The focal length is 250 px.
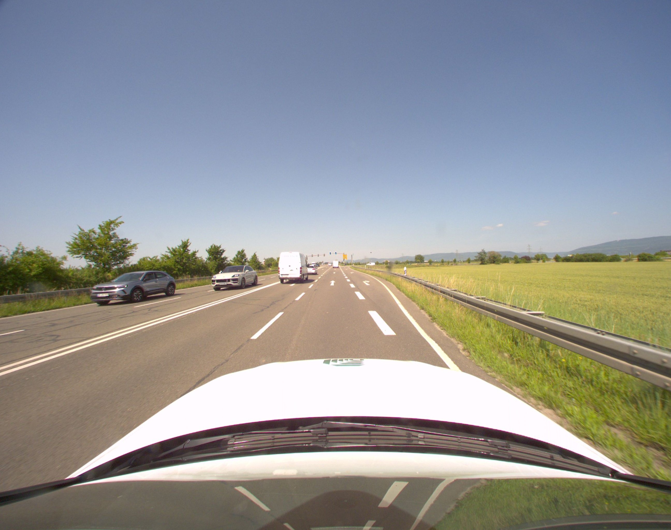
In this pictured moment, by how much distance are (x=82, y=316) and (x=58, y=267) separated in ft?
32.9

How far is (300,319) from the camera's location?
7.17 metres

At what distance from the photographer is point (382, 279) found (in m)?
25.3

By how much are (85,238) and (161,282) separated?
41.4 ft

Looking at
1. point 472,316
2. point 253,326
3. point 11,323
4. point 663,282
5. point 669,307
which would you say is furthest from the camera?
point 663,282

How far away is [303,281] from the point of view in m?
22.6

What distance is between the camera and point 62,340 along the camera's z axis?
541 centimetres

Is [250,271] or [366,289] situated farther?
[250,271]

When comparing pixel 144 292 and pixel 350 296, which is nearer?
pixel 350 296

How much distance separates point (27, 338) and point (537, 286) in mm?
27842

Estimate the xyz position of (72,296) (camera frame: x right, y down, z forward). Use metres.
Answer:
(-13.54, 1.65, 12.69)

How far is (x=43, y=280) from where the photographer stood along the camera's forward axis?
14.3 m

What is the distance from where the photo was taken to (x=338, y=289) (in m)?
15.6

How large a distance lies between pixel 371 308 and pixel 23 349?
8148 millimetres

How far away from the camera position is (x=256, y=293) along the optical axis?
13.5 meters

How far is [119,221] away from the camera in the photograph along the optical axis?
72.9 ft

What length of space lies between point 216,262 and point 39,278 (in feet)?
86.3

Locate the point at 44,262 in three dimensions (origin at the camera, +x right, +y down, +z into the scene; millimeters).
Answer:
(-17087, -72, 14484)

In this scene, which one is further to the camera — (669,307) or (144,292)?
(144,292)

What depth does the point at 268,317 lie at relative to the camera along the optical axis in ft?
24.3

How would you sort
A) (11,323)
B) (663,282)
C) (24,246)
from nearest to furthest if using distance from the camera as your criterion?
(11,323) → (24,246) → (663,282)

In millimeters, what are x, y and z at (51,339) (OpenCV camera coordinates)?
(-6349, 1645, 5516)

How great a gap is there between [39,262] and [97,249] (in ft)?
24.5
